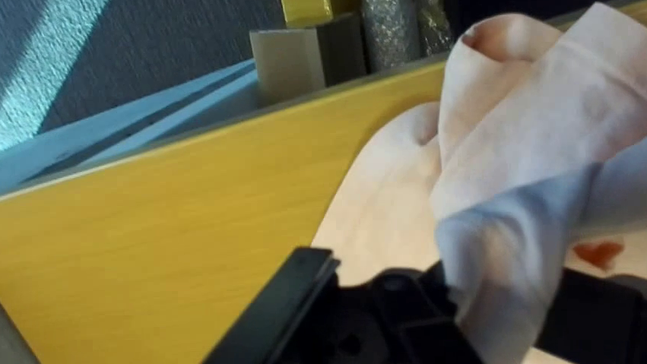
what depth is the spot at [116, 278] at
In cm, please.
Roughly 39.8 centimetres.
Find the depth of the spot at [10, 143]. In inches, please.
Roughly 57.7 inches.
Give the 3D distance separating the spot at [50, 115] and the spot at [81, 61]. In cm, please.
Roughly 17.7 centimetres.
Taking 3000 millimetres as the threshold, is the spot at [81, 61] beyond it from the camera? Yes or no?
No.
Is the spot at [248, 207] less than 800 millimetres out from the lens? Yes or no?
Yes.
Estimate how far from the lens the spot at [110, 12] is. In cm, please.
Roughly 122.3 centimetres.
